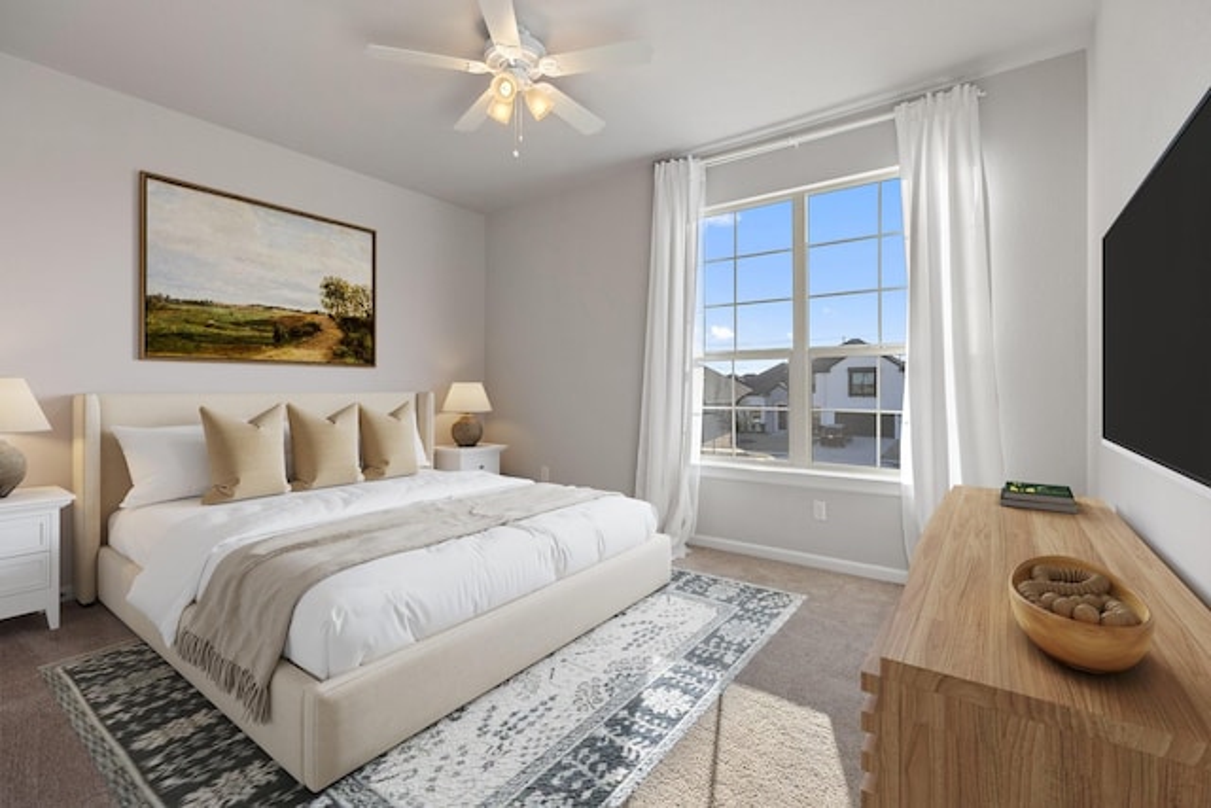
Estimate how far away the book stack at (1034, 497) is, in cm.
203.5
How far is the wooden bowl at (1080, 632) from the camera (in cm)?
81.7
